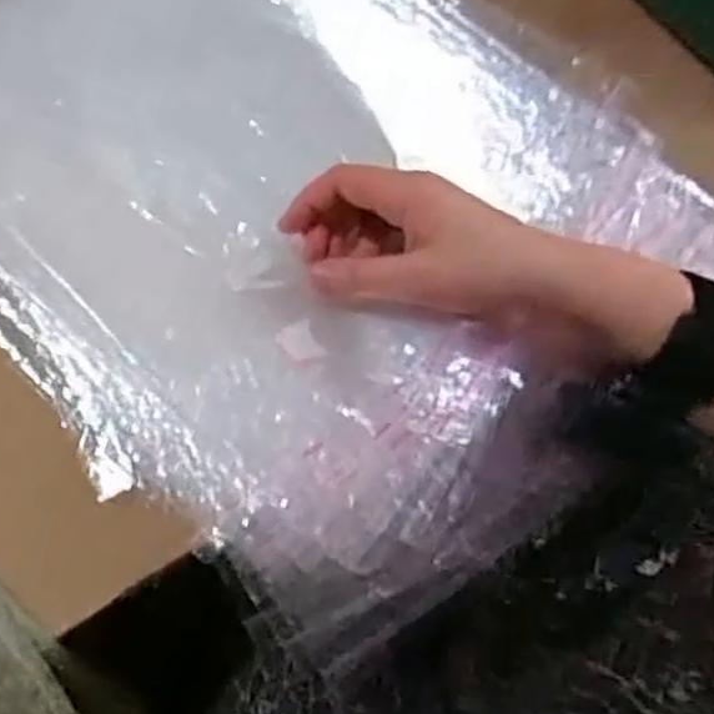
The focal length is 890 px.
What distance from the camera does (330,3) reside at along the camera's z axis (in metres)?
0.60

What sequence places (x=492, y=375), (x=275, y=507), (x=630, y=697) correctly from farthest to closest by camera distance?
(x=492, y=375) → (x=275, y=507) → (x=630, y=697)

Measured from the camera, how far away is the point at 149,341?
44.8 cm

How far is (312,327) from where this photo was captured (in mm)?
500

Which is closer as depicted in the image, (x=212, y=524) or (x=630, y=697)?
(x=630, y=697)

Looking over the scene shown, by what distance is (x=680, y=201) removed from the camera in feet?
1.94

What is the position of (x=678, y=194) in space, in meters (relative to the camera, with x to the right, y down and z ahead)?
(0.187, -0.098, 0.591)

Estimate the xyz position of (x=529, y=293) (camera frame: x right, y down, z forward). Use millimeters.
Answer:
(85, -32, 486)

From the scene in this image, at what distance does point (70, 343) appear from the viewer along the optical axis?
1.478ft

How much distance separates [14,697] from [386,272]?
288mm

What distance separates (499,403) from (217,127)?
0.24 metres

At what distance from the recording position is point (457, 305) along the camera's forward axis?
0.49 metres

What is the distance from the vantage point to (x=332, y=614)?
0.46m

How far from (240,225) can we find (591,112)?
0.726 ft

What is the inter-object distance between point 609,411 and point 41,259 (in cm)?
31.0

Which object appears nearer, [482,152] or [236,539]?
[236,539]

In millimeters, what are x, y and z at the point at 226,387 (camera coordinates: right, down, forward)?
(-68, 16, 456)

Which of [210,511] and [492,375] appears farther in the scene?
[492,375]

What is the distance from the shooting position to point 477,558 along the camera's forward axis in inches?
19.33

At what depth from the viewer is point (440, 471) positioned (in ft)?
1.51

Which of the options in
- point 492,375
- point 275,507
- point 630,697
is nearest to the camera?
point 630,697

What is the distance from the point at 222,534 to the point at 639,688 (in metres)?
0.20
